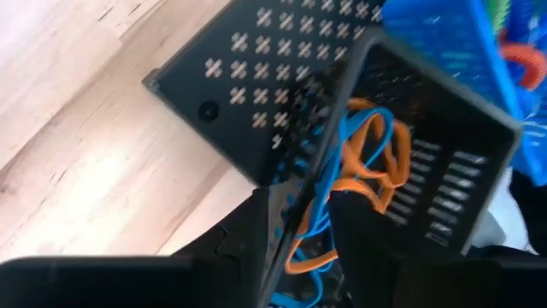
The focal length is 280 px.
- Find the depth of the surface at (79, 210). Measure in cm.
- Around 22.8 cm
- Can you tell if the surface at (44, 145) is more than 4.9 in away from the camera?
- Yes
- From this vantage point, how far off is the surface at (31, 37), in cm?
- Around 18.9 cm
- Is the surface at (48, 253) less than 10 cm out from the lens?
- No
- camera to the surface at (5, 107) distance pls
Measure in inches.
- Around 7.5 in
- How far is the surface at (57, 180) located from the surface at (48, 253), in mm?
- Around 64 mm
